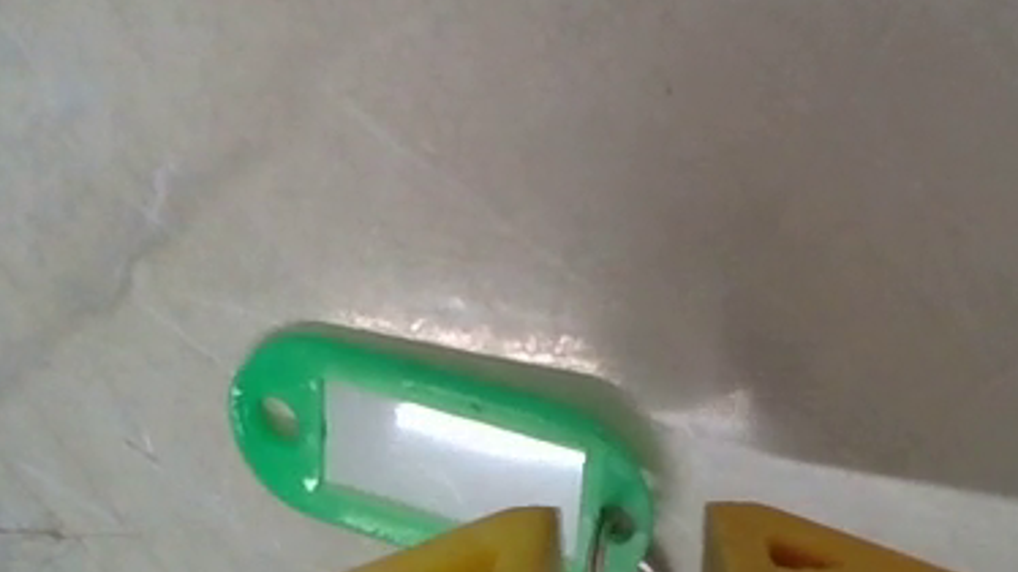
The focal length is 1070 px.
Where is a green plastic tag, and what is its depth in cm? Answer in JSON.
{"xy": [393, 445], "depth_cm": 11.6}
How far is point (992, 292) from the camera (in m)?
0.09
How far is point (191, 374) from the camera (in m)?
0.12
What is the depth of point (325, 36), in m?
0.10
